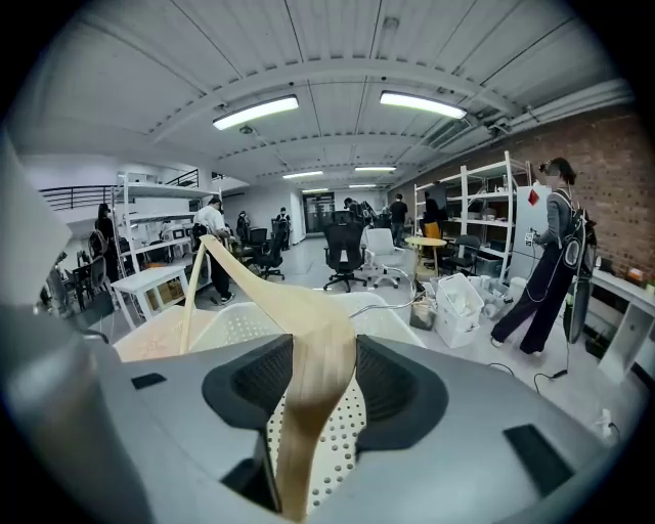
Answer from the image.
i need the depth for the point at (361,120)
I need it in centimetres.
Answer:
227.8 centimetres
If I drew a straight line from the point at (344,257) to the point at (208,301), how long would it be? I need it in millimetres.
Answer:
2248 millimetres
